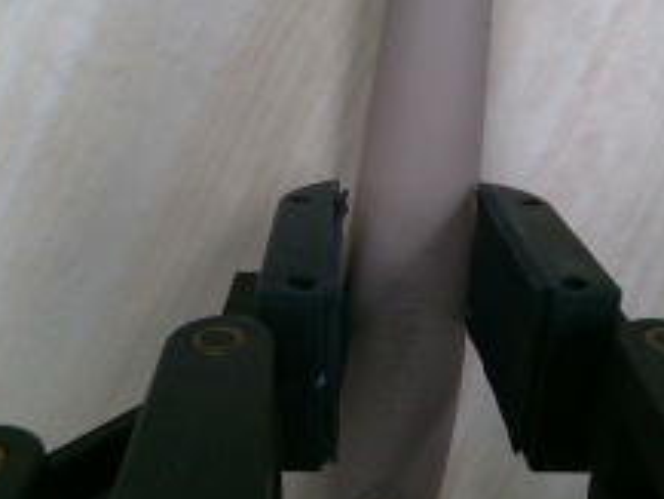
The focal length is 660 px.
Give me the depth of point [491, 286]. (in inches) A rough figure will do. Around 4 in
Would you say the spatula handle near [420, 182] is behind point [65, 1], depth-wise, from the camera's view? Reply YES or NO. NO
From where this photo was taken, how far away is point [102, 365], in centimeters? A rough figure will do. Around 12 cm
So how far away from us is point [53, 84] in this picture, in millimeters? Around 117 mm
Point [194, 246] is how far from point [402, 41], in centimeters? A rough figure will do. Around 5 cm
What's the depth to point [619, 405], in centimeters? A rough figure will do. Around 7 cm
